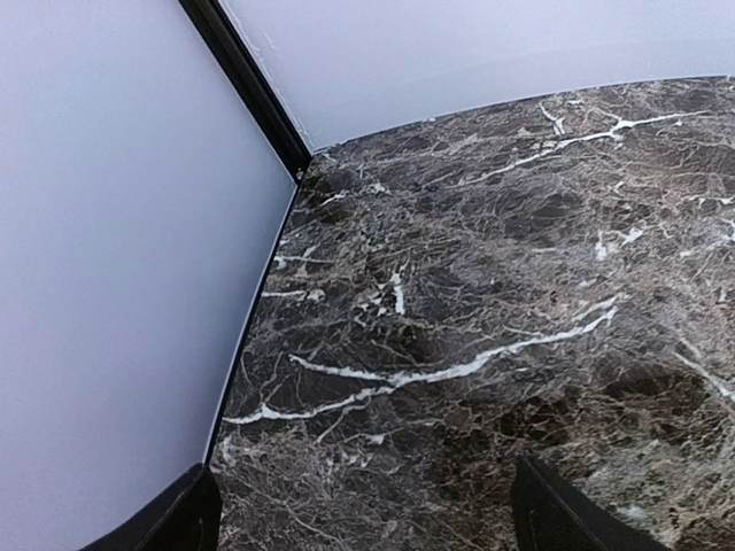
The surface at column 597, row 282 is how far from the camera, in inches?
about 8.7 inches
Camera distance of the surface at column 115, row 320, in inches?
about 10.0 inches
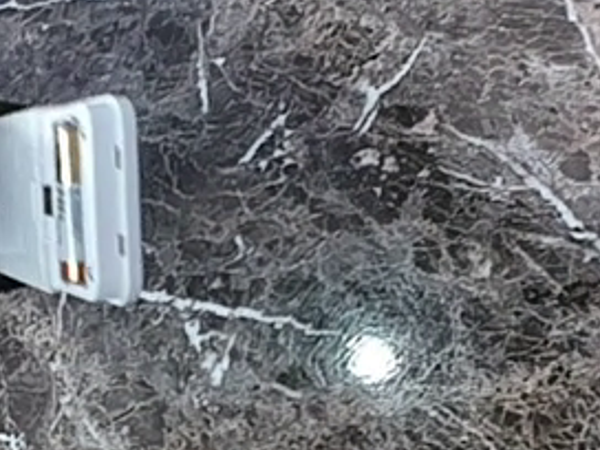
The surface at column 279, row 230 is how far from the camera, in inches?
about 15.9 inches
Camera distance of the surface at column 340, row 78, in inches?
about 17.1 inches
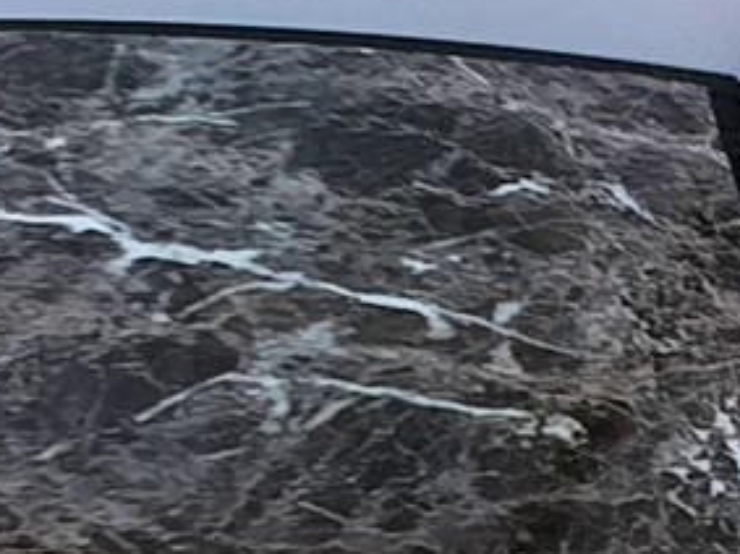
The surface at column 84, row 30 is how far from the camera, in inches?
about 18.0 inches
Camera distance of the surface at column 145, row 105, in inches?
about 16.7 inches
